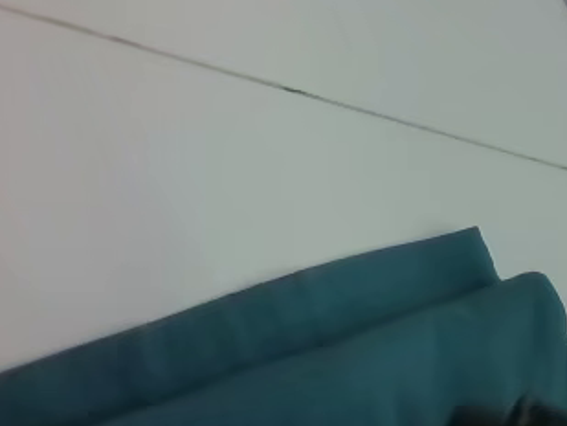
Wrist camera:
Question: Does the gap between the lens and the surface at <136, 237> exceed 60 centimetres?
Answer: no

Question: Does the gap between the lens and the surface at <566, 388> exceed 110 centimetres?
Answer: no

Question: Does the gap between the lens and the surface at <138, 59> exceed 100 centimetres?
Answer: no

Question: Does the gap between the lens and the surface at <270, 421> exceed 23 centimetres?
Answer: yes

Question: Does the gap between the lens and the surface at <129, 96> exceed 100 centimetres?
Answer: no

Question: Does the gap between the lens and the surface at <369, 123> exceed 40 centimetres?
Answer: yes

